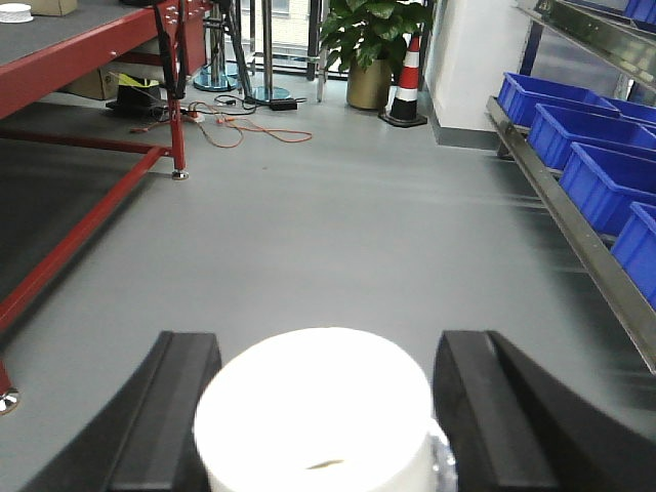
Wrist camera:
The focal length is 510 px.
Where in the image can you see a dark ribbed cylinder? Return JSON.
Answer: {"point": null}
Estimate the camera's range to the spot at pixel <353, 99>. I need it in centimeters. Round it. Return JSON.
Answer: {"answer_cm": 337}
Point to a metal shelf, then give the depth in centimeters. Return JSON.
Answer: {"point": [575, 232], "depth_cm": 165}
